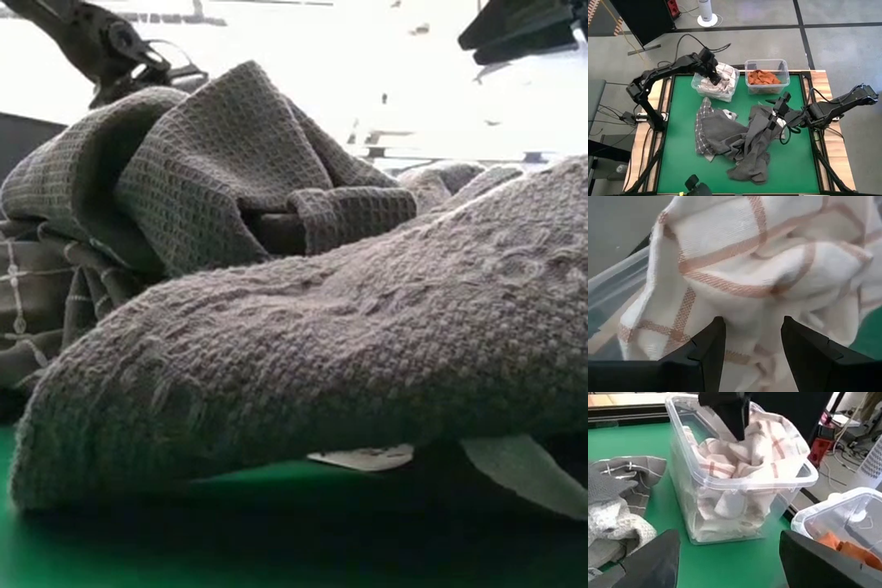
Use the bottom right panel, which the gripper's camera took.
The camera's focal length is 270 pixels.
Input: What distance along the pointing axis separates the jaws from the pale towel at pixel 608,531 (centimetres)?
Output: ~17.2 cm
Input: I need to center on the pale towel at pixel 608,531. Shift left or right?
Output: left
